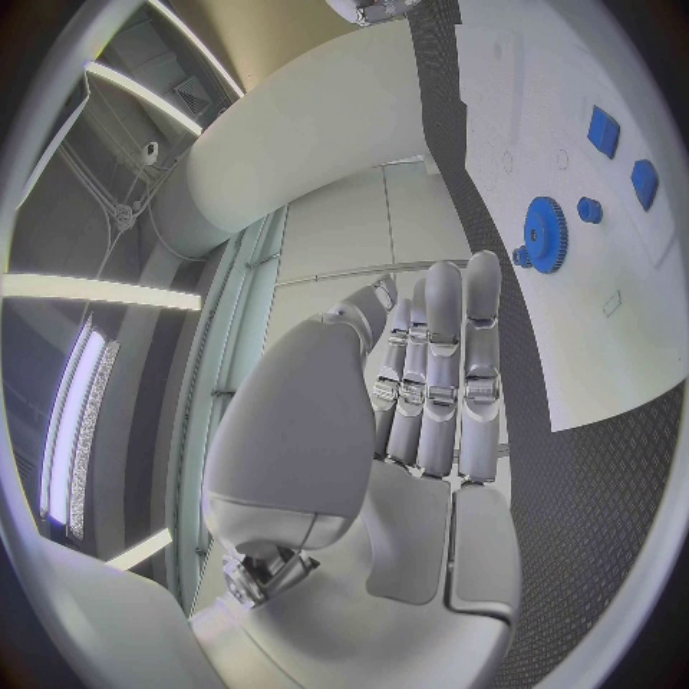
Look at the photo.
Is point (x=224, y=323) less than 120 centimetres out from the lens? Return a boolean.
false
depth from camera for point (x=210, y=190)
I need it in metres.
Looks like 1.124 metres.
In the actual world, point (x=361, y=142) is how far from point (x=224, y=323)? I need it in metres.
Best guess: 1.895 metres.
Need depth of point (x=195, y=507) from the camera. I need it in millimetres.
Maybe 1336 millimetres.
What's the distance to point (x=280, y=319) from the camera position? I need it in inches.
Close to 56.9 inches.
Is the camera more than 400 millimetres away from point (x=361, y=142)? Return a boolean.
true
